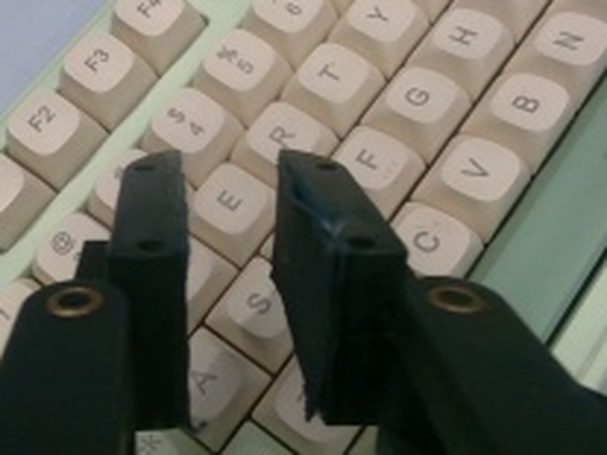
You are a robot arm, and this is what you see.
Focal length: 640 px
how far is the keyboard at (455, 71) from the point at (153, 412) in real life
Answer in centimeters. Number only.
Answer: 10.2
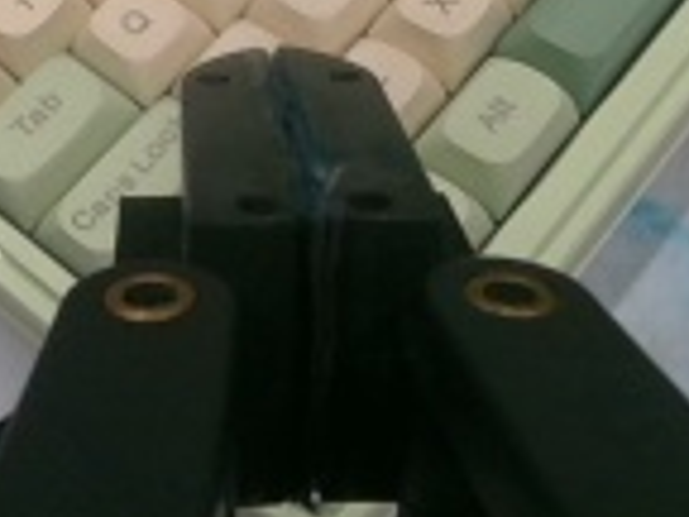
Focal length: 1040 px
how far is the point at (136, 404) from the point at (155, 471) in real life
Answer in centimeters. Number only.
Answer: 0.7
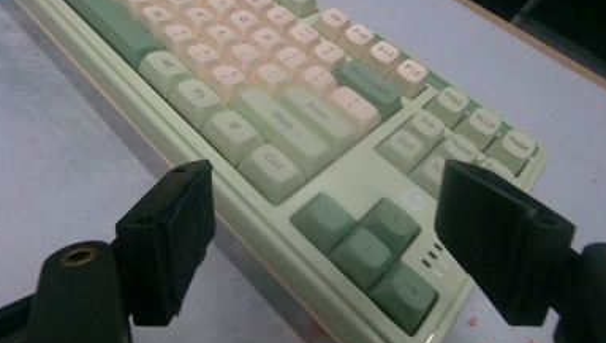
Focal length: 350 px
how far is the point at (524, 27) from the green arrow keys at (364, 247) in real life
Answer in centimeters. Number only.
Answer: 164.5
